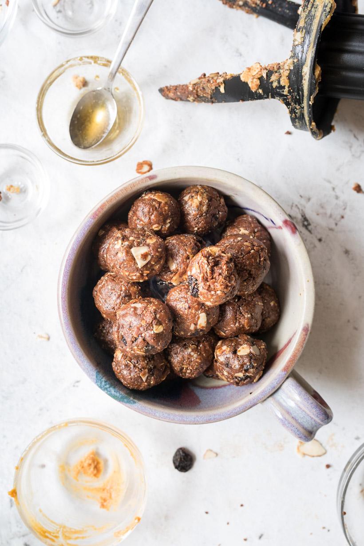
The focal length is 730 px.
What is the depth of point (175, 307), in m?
0.399
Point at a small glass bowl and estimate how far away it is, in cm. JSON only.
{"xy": [68, 99], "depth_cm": 49.0}
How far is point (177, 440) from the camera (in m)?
0.481
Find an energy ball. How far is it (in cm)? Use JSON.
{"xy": [213, 275], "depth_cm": 37.8}
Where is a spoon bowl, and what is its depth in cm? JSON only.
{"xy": [92, 118], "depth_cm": 48.4}
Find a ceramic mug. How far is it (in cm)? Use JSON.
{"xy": [204, 389], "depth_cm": 42.6}
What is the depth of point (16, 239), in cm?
47.9
